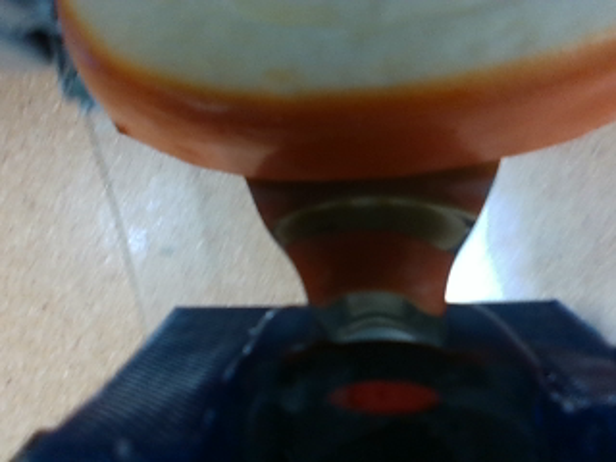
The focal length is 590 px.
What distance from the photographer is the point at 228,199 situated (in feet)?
0.904

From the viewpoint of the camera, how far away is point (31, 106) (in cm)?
27.3

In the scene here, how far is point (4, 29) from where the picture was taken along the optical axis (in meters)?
0.168

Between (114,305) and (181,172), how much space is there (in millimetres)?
72

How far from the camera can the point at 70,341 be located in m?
0.286

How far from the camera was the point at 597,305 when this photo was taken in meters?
0.278

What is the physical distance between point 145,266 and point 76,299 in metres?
0.037

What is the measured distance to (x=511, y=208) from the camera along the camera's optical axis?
274 mm

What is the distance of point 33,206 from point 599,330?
0.273 meters

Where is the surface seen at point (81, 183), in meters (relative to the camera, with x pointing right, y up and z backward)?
(-0.110, 0.022, -0.276)

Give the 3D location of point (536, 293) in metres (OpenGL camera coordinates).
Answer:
(0.103, -0.030, -0.278)

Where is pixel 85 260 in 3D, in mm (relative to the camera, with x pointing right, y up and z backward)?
(-110, -15, -281)

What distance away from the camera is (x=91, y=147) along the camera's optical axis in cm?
27.4

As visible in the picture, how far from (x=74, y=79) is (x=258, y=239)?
0.110 meters

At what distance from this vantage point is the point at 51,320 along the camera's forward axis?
28.5 cm

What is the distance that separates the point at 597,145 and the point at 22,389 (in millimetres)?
296

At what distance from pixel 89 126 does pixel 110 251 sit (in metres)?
0.059

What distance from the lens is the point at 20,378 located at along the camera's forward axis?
0.946 feet
